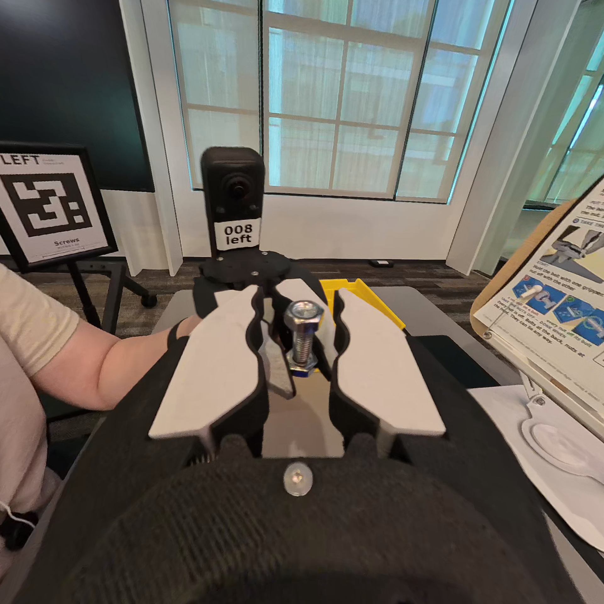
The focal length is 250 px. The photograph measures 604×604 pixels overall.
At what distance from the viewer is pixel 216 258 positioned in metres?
0.22

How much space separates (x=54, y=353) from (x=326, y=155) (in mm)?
2908

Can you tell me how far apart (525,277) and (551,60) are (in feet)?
10.77

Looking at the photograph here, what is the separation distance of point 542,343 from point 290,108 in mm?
2875

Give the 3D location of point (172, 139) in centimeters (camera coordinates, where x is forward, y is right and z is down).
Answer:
(233.4, -119.0, -149.4)

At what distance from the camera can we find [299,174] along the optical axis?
107.13 inches

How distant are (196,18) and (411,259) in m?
3.16

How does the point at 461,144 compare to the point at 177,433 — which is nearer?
the point at 177,433

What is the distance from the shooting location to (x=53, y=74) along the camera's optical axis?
0.99 meters

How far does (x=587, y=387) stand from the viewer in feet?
0.92

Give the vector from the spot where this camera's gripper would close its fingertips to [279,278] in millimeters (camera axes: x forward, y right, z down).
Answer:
(57, -16, -13)

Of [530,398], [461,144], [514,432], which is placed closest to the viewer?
[514,432]

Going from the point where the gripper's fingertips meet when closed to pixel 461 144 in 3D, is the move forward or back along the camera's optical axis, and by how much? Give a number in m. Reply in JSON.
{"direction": "forward", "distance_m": 2.686}

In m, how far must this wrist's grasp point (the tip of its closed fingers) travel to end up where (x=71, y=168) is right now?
0.92

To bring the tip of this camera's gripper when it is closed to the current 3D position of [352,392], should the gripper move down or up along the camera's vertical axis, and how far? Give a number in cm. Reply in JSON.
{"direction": "down", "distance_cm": 3.2}

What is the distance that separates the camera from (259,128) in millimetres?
2461

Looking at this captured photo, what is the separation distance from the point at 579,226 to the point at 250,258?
0.43 metres

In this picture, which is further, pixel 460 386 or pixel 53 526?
pixel 460 386

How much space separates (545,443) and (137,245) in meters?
2.99

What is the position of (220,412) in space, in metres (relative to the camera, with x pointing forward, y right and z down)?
(0.067, -0.021, 0.029)

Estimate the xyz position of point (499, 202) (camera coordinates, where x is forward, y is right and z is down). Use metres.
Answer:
(2.966, 2.307, -1.169)

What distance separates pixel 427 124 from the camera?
268.5 cm

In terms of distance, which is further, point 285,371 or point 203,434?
point 285,371

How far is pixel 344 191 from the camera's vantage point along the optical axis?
2.88 metres

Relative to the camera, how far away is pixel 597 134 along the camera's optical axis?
3057 mm

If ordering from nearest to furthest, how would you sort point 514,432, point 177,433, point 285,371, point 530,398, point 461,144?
point 177,433, point 285,371, point 514,432, point 530,398, point 461,144

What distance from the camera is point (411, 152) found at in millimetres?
2794
